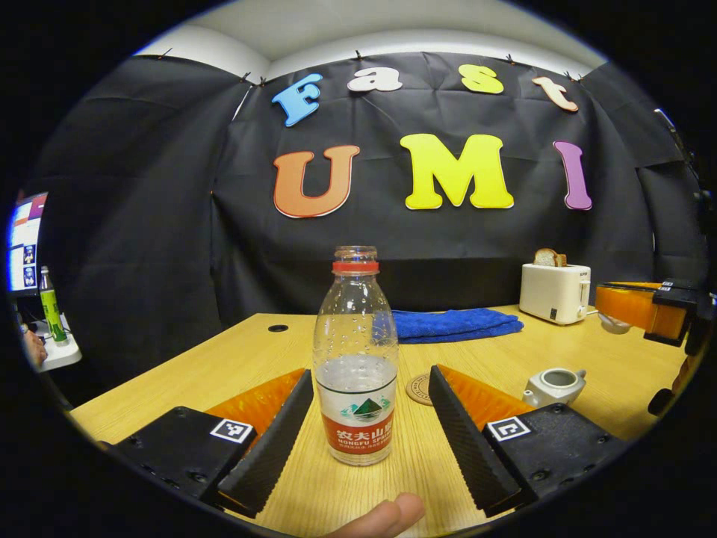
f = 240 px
Which is more close to camera, the round coaster at x=419, y=388 or pixel x=396, y=450? Format: JSON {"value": "pixel x=396, y=450"}
Which is more close to camera, the folded blue towel at x=455, y=325 or the small white teapot at x=554, y=386? Format: JSON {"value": "small white teapot"}
Which is more close to camera, pixel x=429, y=207 or the white toaster at x=556, y=291? Format: JSON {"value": "white toaster at x=556, y=291"}
Which is more close to camera, pixel x=439, y=292 or pixel x=273, y=368? Format: JSON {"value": "pixel x=273, y=368"}
Which is more close to camera, pixel x=374, y=344 or pixel x=279, y=120? Format: JSON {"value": "pixel x=374, y=344"}
